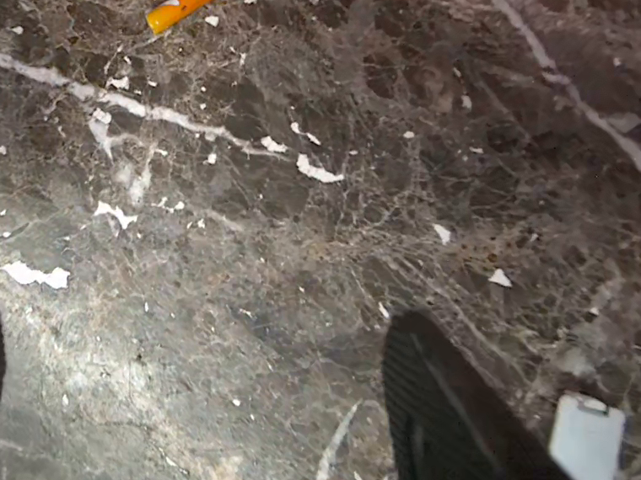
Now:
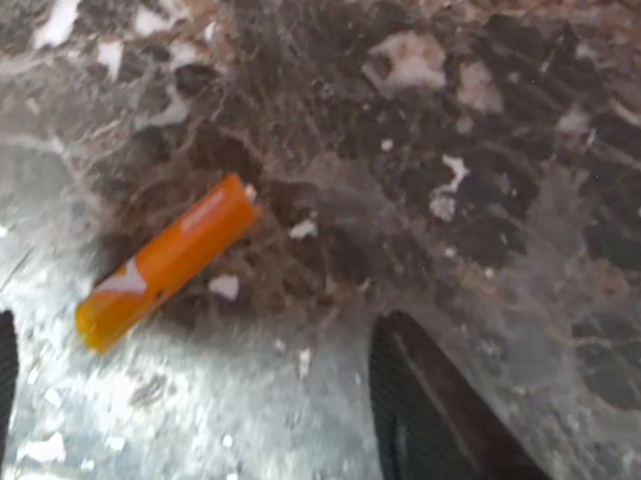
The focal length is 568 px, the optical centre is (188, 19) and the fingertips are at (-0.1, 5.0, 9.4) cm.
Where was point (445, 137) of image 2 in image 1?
out of view
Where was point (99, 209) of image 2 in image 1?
out of view
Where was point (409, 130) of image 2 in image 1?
out of view
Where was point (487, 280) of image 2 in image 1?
[328, 32]
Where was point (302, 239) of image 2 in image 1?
[249, 4]
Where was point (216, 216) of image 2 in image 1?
out of view
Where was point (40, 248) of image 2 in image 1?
out of view
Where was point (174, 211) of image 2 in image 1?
out of view
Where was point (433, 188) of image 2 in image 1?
out of view
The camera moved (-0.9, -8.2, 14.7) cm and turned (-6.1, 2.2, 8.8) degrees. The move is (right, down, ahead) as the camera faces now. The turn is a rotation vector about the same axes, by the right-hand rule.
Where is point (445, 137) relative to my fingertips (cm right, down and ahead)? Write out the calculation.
In image 1: out of view, so can't triangulate
Estimated depth ≈ 11.9 cm
Right of the camera ≈ 5.4 cm
Down from the camera ≈ 2.3 cm
From the fingertips = (right, down, depth) − fingertips = (5.4, 2.3, 11.9) − (-0.1, 5.0, 9.4) = (5.5, -2.7, 2.5) cm
Between the fingers? no
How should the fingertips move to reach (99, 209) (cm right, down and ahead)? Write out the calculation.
In image 1: out of view, so can't triangulate
Estimated depth ≈ 12.4 cm
Right of the camera ≈ -1.9 cm
Down from the camera ≈ 3.9 cm
From the fingertips = (right, down, depth) − fingertips = (-1.9, 3.9, 12.4) − (-0.1, 5.0, 9.4) = (-1.8, -1.1, 3.0) cm
Between the fingers? no
